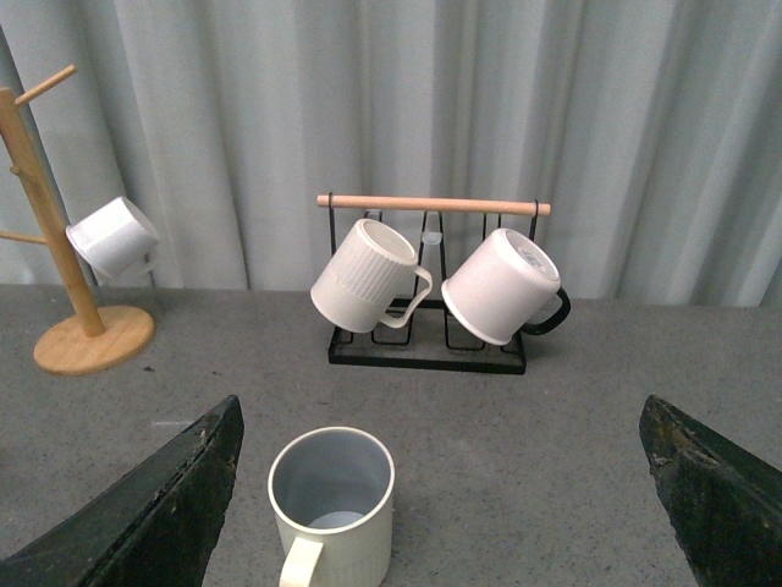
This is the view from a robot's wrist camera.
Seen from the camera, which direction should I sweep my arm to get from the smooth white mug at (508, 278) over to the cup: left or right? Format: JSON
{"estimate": "left"}
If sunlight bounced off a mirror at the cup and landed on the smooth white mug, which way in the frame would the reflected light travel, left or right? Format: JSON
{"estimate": "right"}
